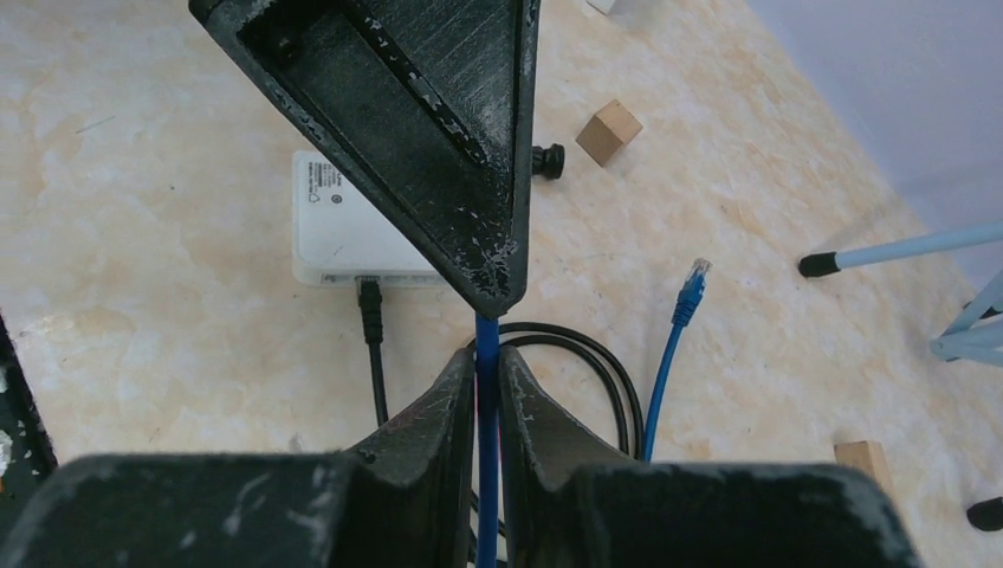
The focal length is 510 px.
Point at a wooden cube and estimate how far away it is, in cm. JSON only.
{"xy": [614, 127], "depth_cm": 35.9}
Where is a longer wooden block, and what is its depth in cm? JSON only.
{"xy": [861, 454], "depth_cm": 33.8}
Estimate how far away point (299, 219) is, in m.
0.25
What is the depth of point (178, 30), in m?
0.29
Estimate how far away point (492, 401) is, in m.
0.14
